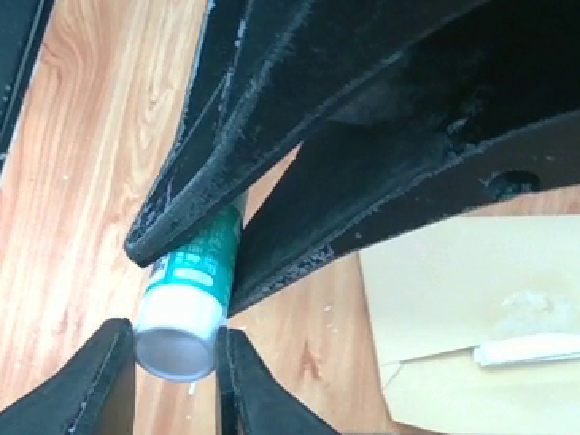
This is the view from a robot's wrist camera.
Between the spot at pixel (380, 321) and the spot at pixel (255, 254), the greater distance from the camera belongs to the spot at pixel (380, 321).
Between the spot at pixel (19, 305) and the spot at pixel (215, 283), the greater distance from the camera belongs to the spot at pixel (19, 305).
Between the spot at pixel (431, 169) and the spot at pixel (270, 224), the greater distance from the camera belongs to the spot at pixel (270, 224).
